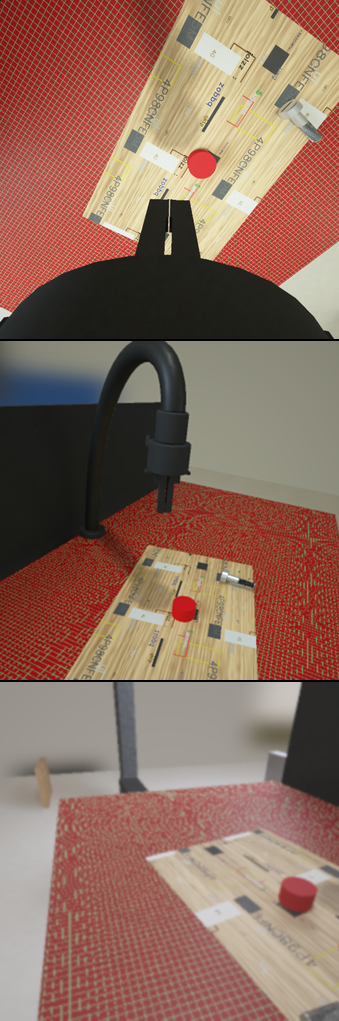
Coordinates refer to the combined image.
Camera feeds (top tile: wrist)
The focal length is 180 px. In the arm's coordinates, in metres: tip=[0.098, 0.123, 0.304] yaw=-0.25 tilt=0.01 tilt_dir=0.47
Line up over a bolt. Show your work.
Bolt: pixel (299, 119)
Going straight down, the gripper lands at: (170, 147)
Offset right in the image ≈ 0.244 m
Offset up in the image ≈ 0.066 m
Image right, in the arm's axes = (cos(yaw), sin(yaw)) = (cos(-0.25), sin(-0.25)) = (0.969, -0.247)
Image up, in the arm's axes = (-sin(yaw), cos(yaw)) = (0.247, 0.969)
Move = offset right × image right + offset up × image up = 0.244 × (0.969, -0.247) + 0.066 × (0.247, 0.969) = (0.253, 0.004) m
Target = tip + move = (0.098, 0.123) + (0.253, 0.004) = (0.351, 0.127) m
Length of the move = √(0.253² + 0.004²) = 0.253 m
Lined up already (within 0.02 m)? 0.253 ≥ 0.02, so no
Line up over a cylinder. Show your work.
Cylinder: pixel (201, 163)
Going straight down, the gripper lands at: (170, 147)
Offset right in the image ≈ 0.063 m
Offset up in the image ≈ -0.026 m
Image right, in the arm's axes = (cos(yaw), sin(yaw)) = (cos(-0.25), sin(-0.25)) = (0.969, -0.247)
Image up, in the arm's axes = (-sin(yaw), cos(yaw)) = (0.247, 0.969)
Move = offset right × image right + offset up × image up = 0.063 × (0.969, -0.247) + (-0.026) × (0.247, 0.969) = (0.055, -0.041) m
Target = tip + move = (0.098, 0.123) + (0.055, -0.041) = (0.153, 0.082) m
Length of the move = √(0.055² + (-0.041)²) = 0.069 m
Lined up already (within 0.02 m)? 0.069 ≥ 0.02, so no
